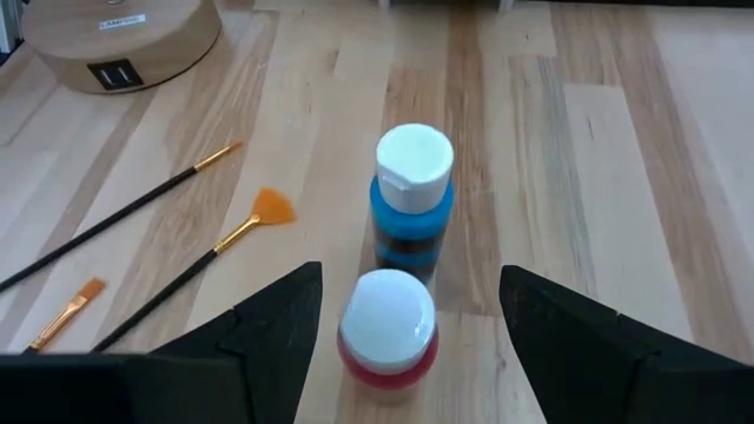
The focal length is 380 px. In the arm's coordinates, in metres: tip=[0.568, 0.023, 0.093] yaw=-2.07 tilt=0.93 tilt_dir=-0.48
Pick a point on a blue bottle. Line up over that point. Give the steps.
Blue bottle: pixel (412, 200)
Spot straight below the gripper: (404, 355)
Error right in the image ~ 0.002 m
Error up in the image ~ 0.033 m
Image right, in the arm's axes = (cos(yaw), sin(yaw)) = (cos(-2.07), sin(-2.07)) = (-0.479, -0.878)
Image up, in the arm's axes = (-sin(yaw), cos(yaw)) = (0.878, -0.479)
Move = error right * image right + error up * image up = 0.002 * (-0.479, -0.878) + 0.033 * (0.878, -0.479) = (0.028, -0.018) m
Goal = tip + move = (0.568, 0.023) + (0.028, -0.018) = (0.596, 0.005) m
Length of the move = sqrt(0.028**2 + (-0.018)**2) = 0.033 m
Lined up to begin with (within 0.02 m)? 0.033 >= 0.02, so no
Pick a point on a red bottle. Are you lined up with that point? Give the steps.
Red bottle: pixel (388, 328)
Spot straight below the gripper: (404, 355)
Error right in the image ~ -0.008 m
Error up in the image ~ -0.013 m (as if seen from straight overhead; perspective puts the point's pixel above the landing spot)
Image right, in the arm's axes = (cos(yaw), sin(yaw)) = (cos(-2.07), sin(-2.07)) = (-0.479, -0.878)
Image up, in the arm's axes = (-sin(yaw), cos(yaw)) = (0.878, -0.479)
Move = error right * image right + error up * image up = -0.008 * (-0.479, -0.878) + (-0.013) * (0.878, -0.479) = (-0.008, 0.013) m
Goal = tip + move = (0.568, 0.023) + (-0.008, 0.013) = (0.560, 0.036) m
Length of the move = sqrt((-0.008)**2 + 0.013**2) = 0.015 m
Lined up (within 0.02 m)? 0.015 < 0.02, so yes
